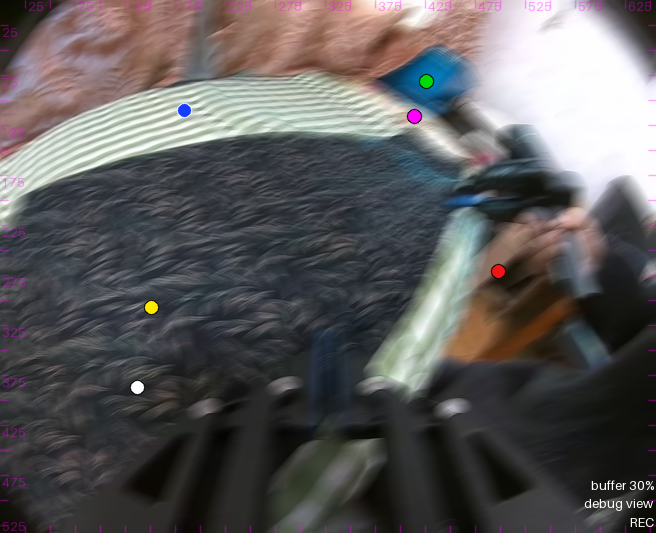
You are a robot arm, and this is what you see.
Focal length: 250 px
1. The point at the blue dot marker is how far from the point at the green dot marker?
about 0.767 meters
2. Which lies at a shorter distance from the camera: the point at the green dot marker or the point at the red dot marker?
the point at the green dot marker
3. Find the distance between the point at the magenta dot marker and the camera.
about 0.610 meters
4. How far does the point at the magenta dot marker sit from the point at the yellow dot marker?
about 0.760 meters
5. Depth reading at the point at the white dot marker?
about 0.080 meters
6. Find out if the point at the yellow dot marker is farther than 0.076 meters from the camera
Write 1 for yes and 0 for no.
1
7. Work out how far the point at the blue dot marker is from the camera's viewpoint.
about 0.269 meters
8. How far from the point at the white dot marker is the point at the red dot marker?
about 1.056 meters
